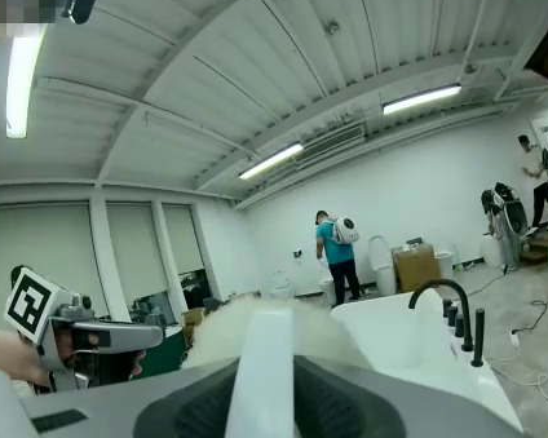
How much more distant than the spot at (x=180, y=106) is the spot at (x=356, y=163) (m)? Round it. 1.7
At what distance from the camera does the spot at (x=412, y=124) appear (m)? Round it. 3.0
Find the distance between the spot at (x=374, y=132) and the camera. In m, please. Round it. 3.5
